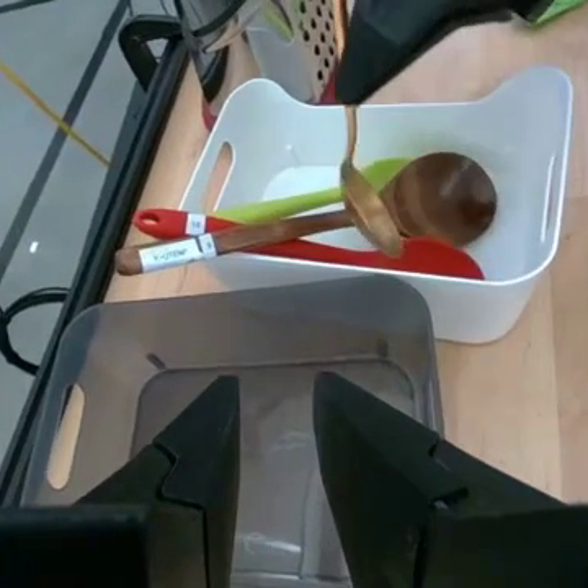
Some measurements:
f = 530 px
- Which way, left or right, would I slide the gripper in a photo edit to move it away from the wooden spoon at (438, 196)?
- left
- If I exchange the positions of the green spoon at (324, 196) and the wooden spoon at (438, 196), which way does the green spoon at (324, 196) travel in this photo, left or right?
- right
